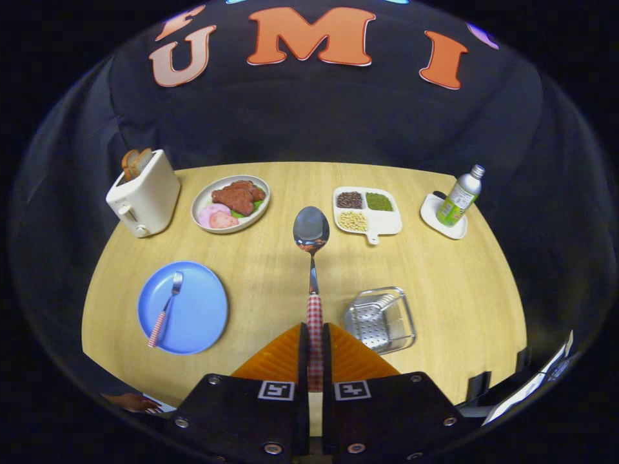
The blue plate at pixel (200, 316) sits 312 mm from the camera.
The z-distance from the camera to the surface at (171, 120) is 575 mm.
The distance of the tabletop at pixel (451, 284) from the blue plate at pixel (200, 316) is about 495 mm.
In this image, the depth of the surface at (469, 274) is roughly 365 mm.
The depth of the tabletop at pixel (451, 284) is 354 mm.
